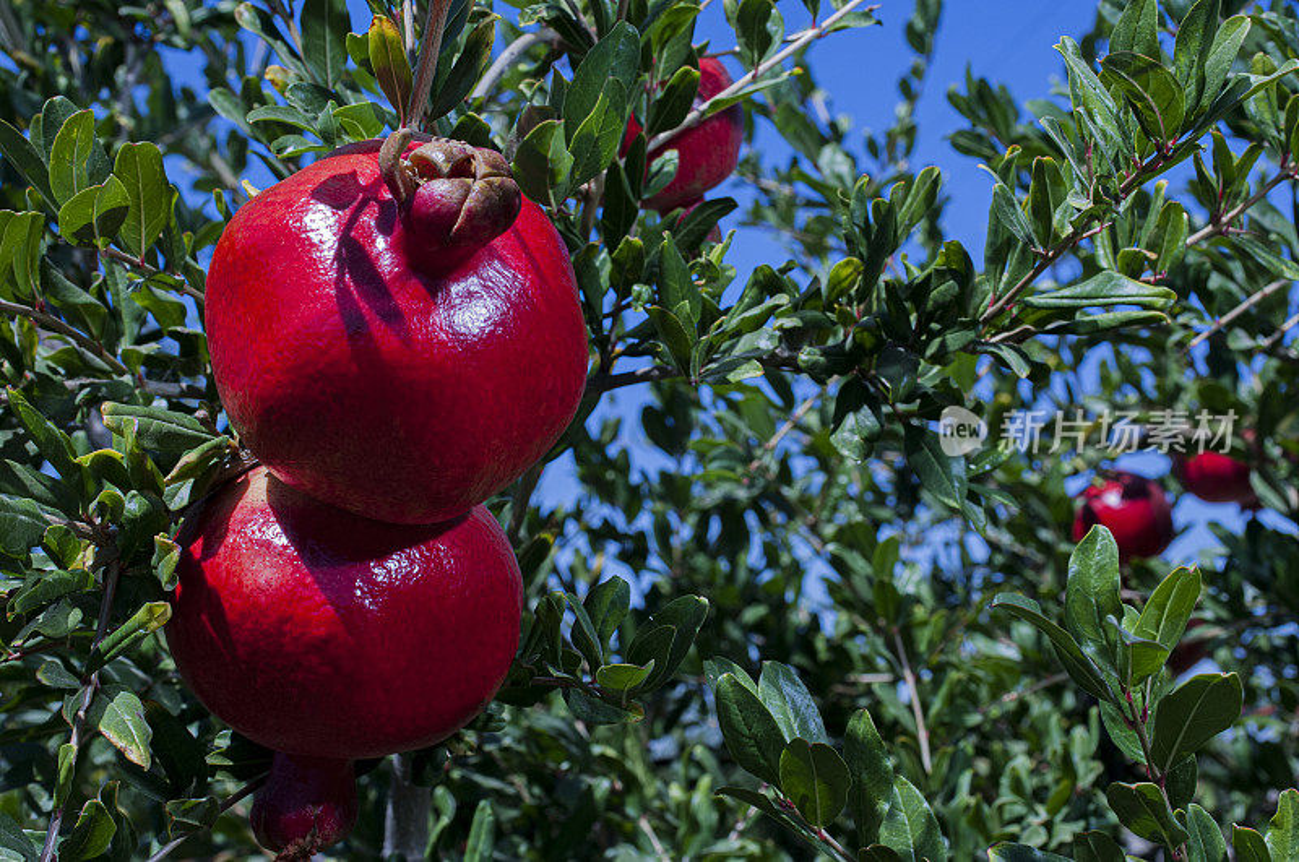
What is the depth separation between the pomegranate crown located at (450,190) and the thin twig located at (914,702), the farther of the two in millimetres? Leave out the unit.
369
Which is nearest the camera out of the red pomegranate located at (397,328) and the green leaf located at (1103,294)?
red pomegranate
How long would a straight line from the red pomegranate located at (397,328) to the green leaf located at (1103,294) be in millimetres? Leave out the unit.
249
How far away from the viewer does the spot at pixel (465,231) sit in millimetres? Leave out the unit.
390
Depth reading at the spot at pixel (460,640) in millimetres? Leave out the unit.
451
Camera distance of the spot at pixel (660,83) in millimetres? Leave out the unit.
587
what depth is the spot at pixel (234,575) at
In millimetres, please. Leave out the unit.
441
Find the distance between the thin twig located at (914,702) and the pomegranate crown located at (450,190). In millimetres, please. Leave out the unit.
453
